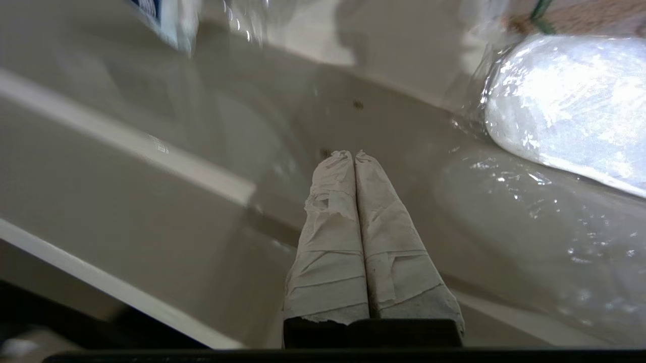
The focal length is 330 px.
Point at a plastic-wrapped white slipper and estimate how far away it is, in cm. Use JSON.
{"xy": [570, 101], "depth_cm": 17.8}
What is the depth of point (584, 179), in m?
0.202
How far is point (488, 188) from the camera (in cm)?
20.2
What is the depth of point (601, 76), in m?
0.166
